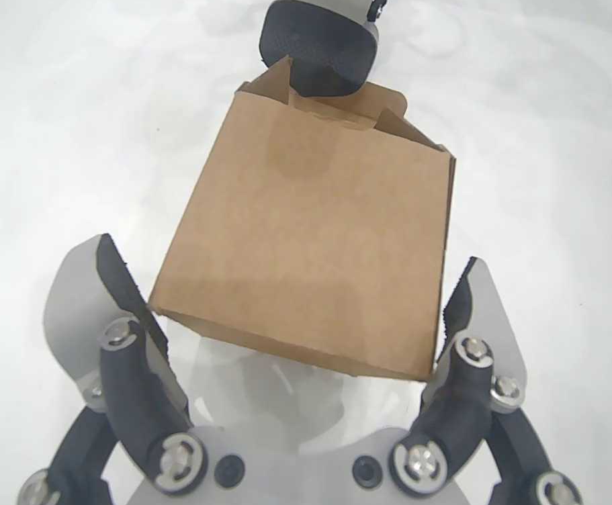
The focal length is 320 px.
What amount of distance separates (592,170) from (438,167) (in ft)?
0.69

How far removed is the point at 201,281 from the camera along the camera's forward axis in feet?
0.30

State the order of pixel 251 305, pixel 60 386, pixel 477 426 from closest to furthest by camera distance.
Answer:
pixel 477 426
pixel 251 305
pixel 60 386

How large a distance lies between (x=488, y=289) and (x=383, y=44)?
0.23 metres

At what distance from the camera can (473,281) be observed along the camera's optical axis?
105mm

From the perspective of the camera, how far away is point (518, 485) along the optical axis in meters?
0.07

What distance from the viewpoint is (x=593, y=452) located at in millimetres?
164

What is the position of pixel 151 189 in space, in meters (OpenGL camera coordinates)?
(-0.090, 0.037, -0.184)

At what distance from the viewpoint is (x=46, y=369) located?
5.74 inches

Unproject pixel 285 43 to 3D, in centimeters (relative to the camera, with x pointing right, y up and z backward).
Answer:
(-1.1, 10.7, -15.9)

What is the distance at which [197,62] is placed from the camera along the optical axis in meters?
0.22

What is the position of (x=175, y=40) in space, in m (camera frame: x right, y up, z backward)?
(-0.095, 0.154, -0.224)

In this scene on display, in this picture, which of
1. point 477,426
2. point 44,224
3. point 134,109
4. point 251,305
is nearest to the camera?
point 477,426

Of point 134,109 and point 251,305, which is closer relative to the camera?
point 251,305

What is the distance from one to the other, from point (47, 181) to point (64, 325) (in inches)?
5.75

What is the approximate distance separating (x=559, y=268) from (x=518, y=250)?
1.17 inches

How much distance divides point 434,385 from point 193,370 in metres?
0.12

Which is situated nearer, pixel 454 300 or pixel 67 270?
pixel 67 270

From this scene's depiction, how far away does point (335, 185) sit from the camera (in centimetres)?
10.4

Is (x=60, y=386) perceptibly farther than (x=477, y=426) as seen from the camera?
Yes

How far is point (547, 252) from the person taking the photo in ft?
0.67

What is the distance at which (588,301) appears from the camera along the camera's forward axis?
195 millimetres
